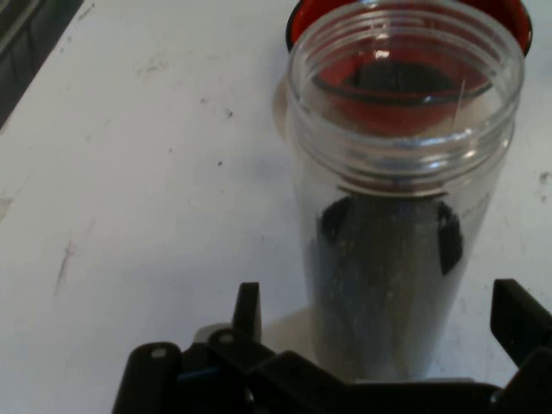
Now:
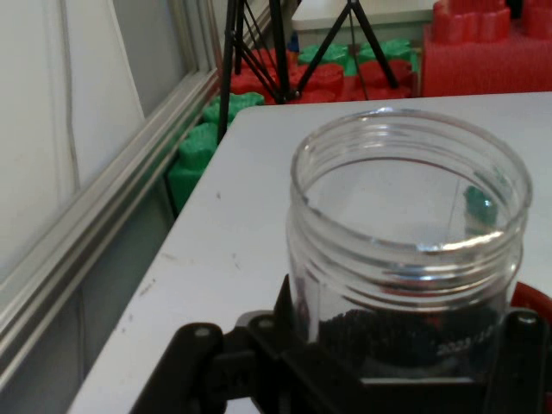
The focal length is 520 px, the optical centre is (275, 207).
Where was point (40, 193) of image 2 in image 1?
out of view
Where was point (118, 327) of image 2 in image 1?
[56, 50]
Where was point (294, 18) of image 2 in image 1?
out of view
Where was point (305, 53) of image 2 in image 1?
out of view
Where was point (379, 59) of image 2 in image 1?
out of view
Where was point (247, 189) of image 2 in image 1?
out of view
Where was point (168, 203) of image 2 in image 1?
out of view
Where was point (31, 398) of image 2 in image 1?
out of view
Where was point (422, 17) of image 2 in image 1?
out of view
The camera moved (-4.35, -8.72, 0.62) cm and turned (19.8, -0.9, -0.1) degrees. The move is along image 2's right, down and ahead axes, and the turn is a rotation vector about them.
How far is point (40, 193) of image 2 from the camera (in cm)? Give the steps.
Match in image 1: out of view, so can't triangulate
Depth by eye ~ 72.5 cm
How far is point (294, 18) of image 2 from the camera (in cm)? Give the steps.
Match in image 1: out of view, so can't triangulate
Depth by eye ~ 141.3 cm
